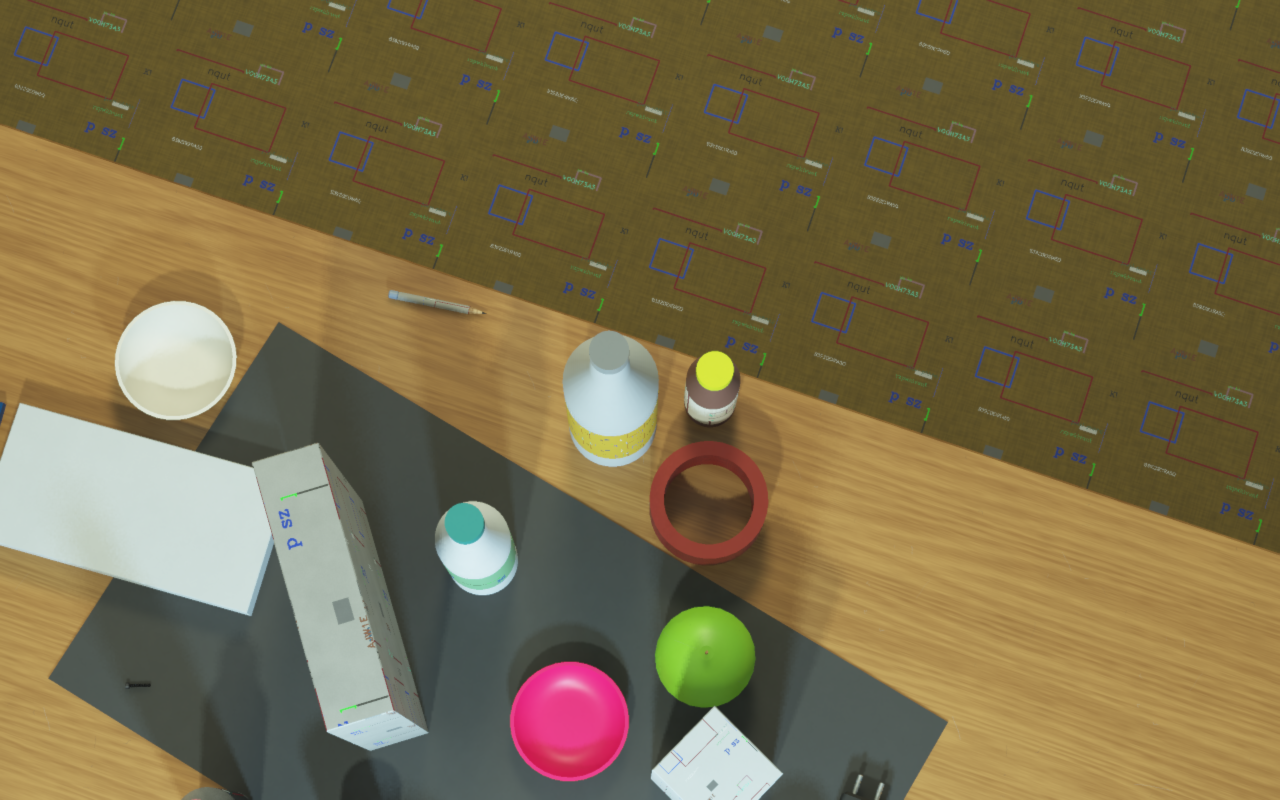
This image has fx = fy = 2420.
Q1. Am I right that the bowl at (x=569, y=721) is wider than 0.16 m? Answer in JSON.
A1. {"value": false}

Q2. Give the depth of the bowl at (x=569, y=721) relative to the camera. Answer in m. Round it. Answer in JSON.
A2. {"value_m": 2.0}

